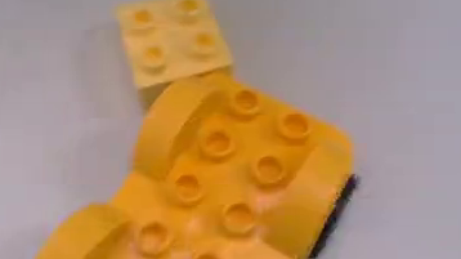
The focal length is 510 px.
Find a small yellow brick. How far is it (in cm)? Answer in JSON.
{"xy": [173, 41], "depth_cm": 16.6}
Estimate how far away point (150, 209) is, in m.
0.135
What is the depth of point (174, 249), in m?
0.130
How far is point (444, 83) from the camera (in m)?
0.178
